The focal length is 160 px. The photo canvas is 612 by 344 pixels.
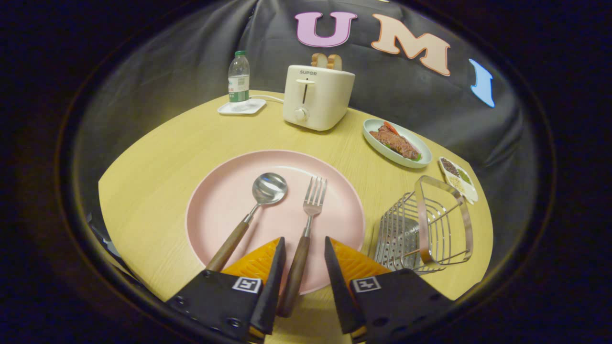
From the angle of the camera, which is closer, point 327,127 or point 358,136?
point 327,127

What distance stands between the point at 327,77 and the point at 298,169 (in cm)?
21.2

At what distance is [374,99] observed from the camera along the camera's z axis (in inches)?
21.01

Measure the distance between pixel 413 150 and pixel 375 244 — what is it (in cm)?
22.9

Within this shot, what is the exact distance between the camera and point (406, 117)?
0.528 m

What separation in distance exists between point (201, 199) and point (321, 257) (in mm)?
163

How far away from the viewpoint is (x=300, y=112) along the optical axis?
302mm

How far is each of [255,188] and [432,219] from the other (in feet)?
0.963

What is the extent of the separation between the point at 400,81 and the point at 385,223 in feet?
2.023

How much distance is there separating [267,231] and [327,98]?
11.31 inches

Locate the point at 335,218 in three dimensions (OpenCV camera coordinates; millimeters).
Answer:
(32, 57, 187)

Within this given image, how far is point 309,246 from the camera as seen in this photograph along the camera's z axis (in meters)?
0.160

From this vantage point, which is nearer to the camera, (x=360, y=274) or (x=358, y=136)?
(x=360, y=274)

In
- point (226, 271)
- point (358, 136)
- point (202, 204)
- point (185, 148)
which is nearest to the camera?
point (226, 271)

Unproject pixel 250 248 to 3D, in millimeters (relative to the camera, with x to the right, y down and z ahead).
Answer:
(-66, 90, 149)

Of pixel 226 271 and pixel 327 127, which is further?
pixel 327 127

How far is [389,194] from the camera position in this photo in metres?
0.240

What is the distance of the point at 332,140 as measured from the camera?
0.331 metres

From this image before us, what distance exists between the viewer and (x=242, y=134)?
30.6cm

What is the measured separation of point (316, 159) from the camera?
0.737 feet

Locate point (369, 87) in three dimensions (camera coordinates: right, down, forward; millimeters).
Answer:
(245, -426, 501)

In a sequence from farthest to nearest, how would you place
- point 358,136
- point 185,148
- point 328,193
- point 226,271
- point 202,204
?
point 358,136
point 185,148
point 328,193
point 202,204
point 226,271

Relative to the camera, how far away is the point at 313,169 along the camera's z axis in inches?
9.02
